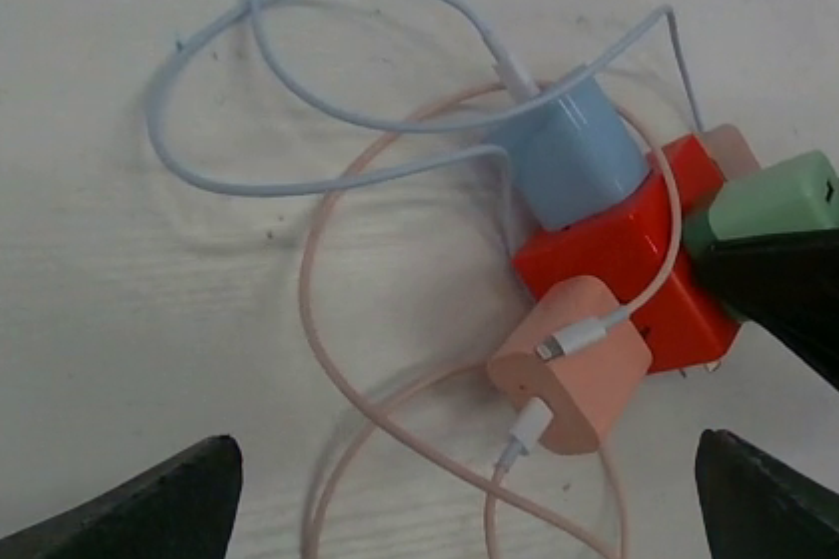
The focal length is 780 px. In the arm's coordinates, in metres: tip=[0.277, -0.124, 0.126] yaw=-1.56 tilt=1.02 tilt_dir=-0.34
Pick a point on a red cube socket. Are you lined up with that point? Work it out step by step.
Red cube socket: pixel (616, 246)
Where the gripper would land if lowered vertically: (299, 415)
Offset right in the image ≈ 0.081 m
Offset up in the image ≈ 0.053 m
Image right, in the arm's axes = (cos(yaw), sin(yaw)) = (cos(-1.56), sin(-1.56)) = (0.011, -1.000)
Image up, in the arm's axes = (-sin(yaw), cos(yaw)) = (1.000, 0.011)
Move = offset right × image right + offset up × image up = 0.081 × (0.011, -1.000) + 0.053 × (1.000, 0.011) = (0.054, -0.080) m
New position = tip + move = (0.277, -0.124) + (0.054, -0.080) = (0.331, -0.204) m
Distance to move = √(0.054² + (-0.080)²) = 0.097 m
Lined up (within 0.02 m)? 0.097 ≥ 0.02, so no
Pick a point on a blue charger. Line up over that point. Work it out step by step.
Blue charger: pixel (576, 158)
Where the gripper would land if lowered vertically: (299, 415)
Offset right in the image ≈ 0.071 m
Offset up in the image ≈ 0.081 m
Image right, in the arm's axes = (cos(yaw), sin(yaw)) = (cos(-1.56), sin(-1.56)) = (0.011, -1.000)
Image up, in the arm's axes = (-sin(yaw), cos(yaw)) = (1.000, 0.011)
Move = offset right × image right + offset up × image up = 0.071 × (0.011, -1.000) + 0.081 × (1.000, 0.011) = (0.082, -0.070) m
New position = tip + move = (0.277, -0.124) + (0.082, -0.070) = (0.359, -0.194) m
Distance to move = √(0.082² + (-0.070)²) = 0.108 m
Lined up already (within 0.02 m)? 0.108 ≥ 0.02, so no
